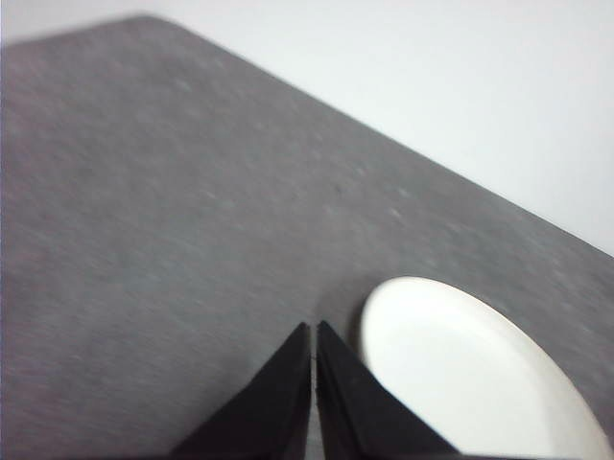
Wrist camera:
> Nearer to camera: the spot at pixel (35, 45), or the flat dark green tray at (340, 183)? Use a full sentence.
I can't see the flat dark green tray here.
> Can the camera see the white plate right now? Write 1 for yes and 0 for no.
1
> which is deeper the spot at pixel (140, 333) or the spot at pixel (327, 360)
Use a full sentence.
Between the spot at pixel (327, 360) and the spot at pixel (140, 333), the one that lies farther from the camera is the spot at pixel (140, 333).
